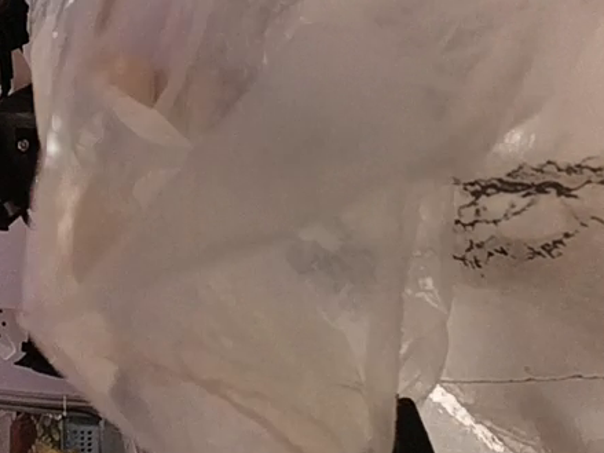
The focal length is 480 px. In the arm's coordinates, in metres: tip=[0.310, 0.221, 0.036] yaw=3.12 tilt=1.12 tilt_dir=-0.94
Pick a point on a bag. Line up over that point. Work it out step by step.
Bag: at (282, 43)
Where the gripper would land: (467, 407)
Gap right in the image ≈ -0.108 m
Gap up in the image ≈ 0.171 m
Image right, in the arm's axes = (cos(yaw), sin(yaw)) = (cos(3.12), sin(3.12)) = (-1.000, 0.022)
Image up, in the arm's axes = (-sin(yaw), cos(yaw)) = (-0.022, -1.000)
Move = gap right * image right + gap up * image up = -0.108 * (-1.000, 0.022) + 0.171 * (-0.022, -1.000) = (0.104, -0.173) m
New position = tip + move = (0.310, 0.221) + (0.104, -0.173) = (0.414, 0.048) m
Length of the move = sqrt(0.104^2 + (-0.173)^2) = 0.202 m
Lined up to begin with (within 0.02 m)? 0.202 >= 0.02, so no
